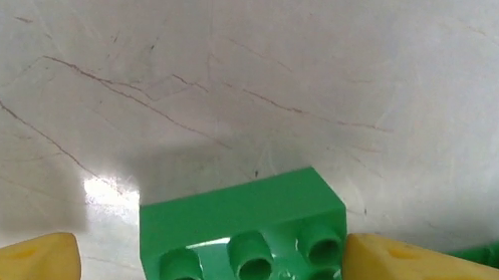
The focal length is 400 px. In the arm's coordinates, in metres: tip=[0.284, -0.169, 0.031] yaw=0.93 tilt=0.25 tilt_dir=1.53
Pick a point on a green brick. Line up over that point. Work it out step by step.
Green brick: at (241, 260)
Going straight down, the gripper lands at: (211, 254)
Gap right in the picture ≈ 0.005 m
Gap up in the picture ≈ 0.004 m
Picture right, in the arm's axes = (cos(yaw), sin(yaw)) = (cos(0.93), sin(0.93)) = (0.598, 0.802)
Picture up, in the arm's axes = (-sin(yaw), cos(yaw)) = (-0.802, 0.598)
Move = gap right × picture right + gap up × picture up = 0.005 × (0.598, 0.802) + 0.004 × (-0.802, 0.598) = (0.000, 0.006) m
Goal = tip + move = (0.284, -0.169) + (0.000, 0.006) = (0.284, -0.163) m
Distance to move = √(0.000² + 0.006²) = 0.006 m
Lined up to begin with (within 0.02 m)? 0.006 < 0.02, so yes
